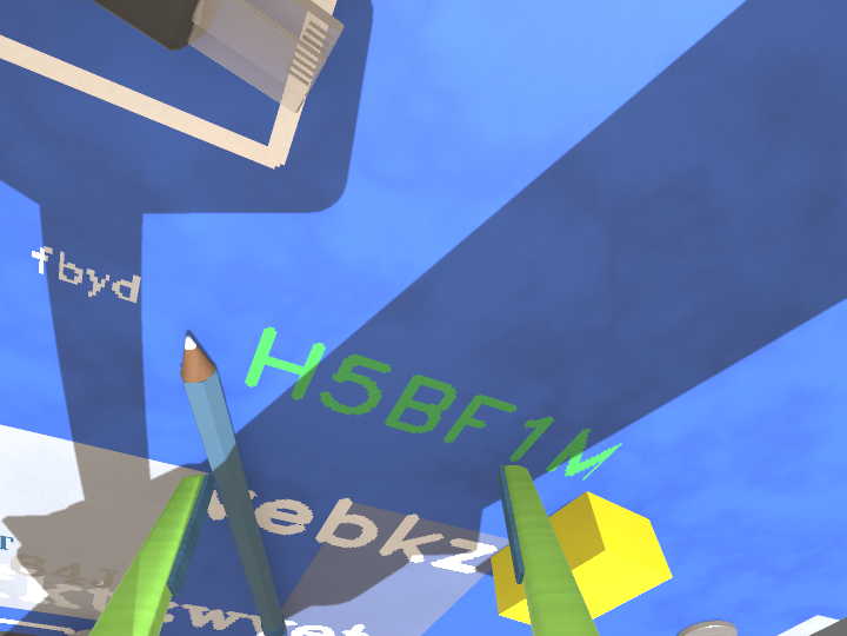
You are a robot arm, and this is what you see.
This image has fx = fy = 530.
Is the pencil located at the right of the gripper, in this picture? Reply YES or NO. NO
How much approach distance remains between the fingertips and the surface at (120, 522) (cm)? about 0.5 centimeters
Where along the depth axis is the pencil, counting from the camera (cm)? about 12.3 centimeters
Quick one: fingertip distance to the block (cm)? about 6.3 centimeters
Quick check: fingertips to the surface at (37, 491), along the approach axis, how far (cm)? about 0.5 centimeters
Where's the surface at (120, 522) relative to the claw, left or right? left
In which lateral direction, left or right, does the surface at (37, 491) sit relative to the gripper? left
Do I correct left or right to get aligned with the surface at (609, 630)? right
